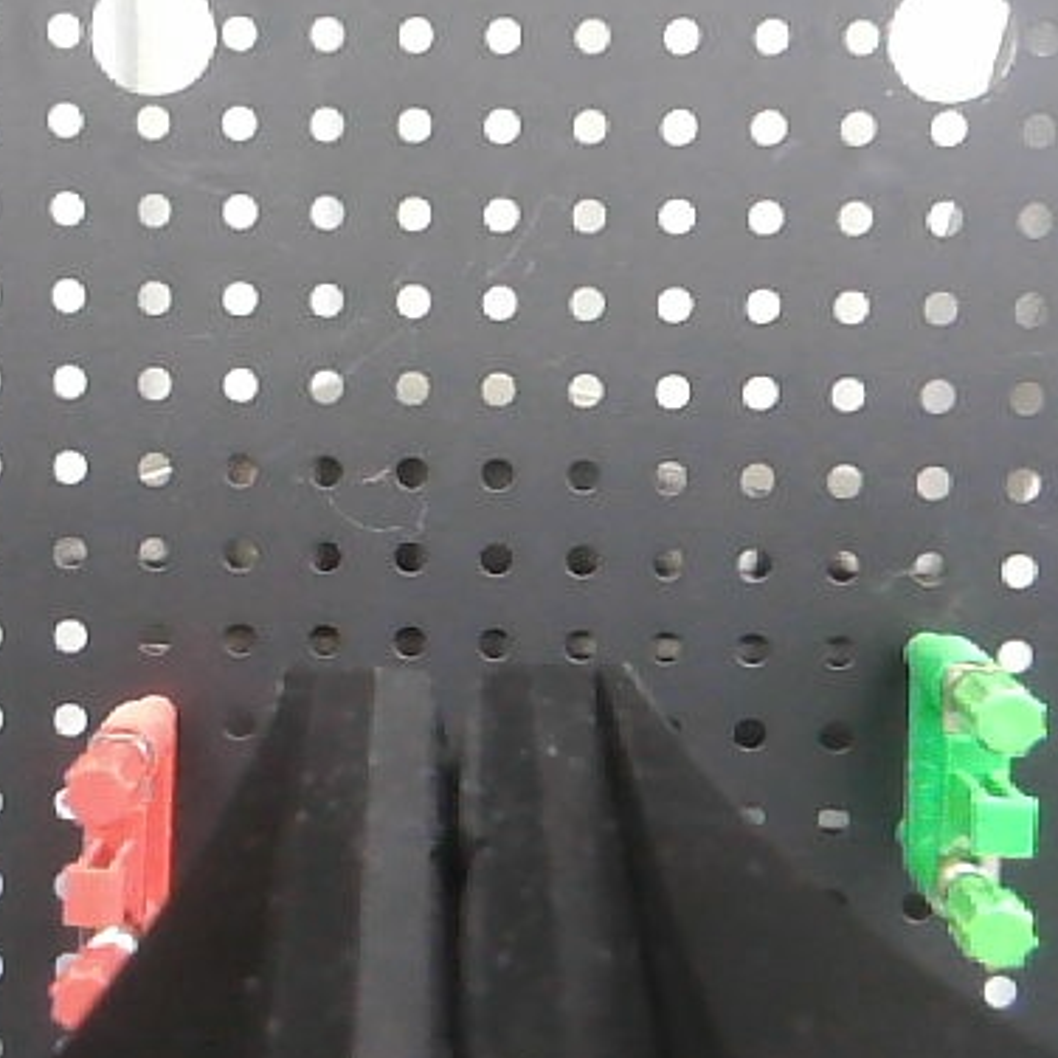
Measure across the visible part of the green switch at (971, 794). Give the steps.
Physical size ≈ 5.2 cm
Edge pixels: (966, 954), (976, 648)
Size in the image = √((976 - 966)² + (954 - 648)²) = 306 px
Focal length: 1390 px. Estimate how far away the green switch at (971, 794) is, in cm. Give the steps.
Distance from the camera = focal length · physical size / size in the image = 1390 · 5.2 / 306 = 23.6 cm
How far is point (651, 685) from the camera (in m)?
0.263
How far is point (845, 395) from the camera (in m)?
0.261
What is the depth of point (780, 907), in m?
0.076
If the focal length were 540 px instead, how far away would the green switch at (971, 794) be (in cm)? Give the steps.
Distance from the camera = focal length · physical size / size in the image = 540 · 5.2 / 306 = 9.2 cm
